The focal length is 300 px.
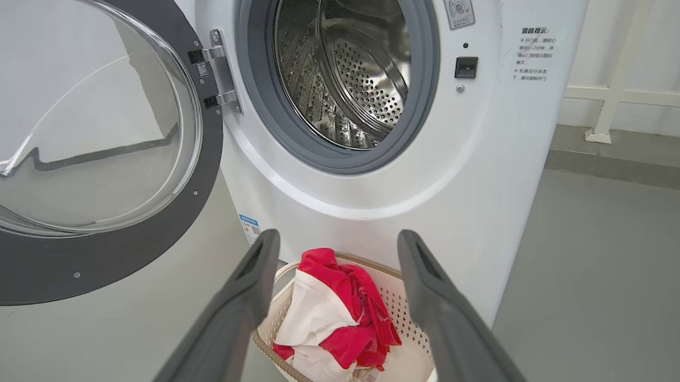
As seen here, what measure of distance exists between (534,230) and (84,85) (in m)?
0.961

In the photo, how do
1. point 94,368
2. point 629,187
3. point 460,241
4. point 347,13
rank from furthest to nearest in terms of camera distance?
point 629,187 > point 347,13 > point 94,368 > point 460,241

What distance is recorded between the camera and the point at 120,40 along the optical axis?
1.354 feet

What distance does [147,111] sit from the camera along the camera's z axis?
460 millimetres

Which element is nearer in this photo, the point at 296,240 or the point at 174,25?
the point at 174,25

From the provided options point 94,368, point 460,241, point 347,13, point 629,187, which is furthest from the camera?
point 629,187

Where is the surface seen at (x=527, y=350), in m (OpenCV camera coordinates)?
(0.330, 0.280, 0.509)

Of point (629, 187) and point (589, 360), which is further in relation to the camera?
point (629, 187)

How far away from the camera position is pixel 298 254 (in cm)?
66.8

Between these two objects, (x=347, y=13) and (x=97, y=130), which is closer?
(x=97, y=130)

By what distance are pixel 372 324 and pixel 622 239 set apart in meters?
0.673

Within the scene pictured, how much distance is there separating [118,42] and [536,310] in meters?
0.838

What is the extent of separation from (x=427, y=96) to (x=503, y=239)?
20.6 cm

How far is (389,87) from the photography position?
30.10 inches

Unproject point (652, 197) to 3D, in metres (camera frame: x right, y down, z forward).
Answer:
(0.895, 0.017, 0.853)

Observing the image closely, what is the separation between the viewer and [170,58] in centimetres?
45.4

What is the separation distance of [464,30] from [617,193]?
2.957 feet

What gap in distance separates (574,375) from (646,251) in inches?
16.56

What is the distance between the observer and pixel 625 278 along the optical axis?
620 mm

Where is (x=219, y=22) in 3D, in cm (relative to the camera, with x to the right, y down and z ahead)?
(-19.4, -27.1, 49.3)

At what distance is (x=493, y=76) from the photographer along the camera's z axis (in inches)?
12.59

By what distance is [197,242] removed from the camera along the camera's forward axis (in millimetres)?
862

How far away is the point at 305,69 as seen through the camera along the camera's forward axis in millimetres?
761
